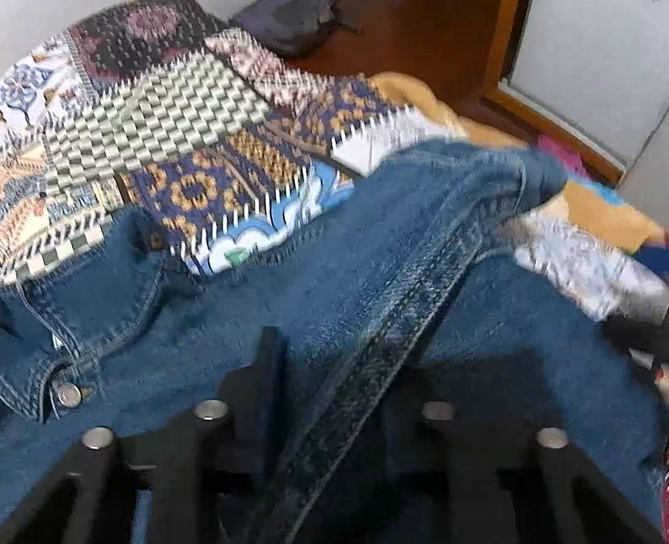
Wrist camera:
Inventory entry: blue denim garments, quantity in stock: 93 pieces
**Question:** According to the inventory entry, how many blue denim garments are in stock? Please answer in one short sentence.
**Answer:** The inventory entry lists 93 pieces in stock.

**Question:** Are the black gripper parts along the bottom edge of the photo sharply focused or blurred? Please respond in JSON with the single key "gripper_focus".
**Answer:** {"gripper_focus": "blurred"}

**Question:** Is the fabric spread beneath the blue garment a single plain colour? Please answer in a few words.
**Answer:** No, it is patterned.

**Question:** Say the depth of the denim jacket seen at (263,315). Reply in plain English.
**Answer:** The camera depth at the denim jacket seen at (263,315) is 22.7 cm.

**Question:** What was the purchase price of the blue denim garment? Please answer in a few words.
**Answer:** The photo cannot tell that.

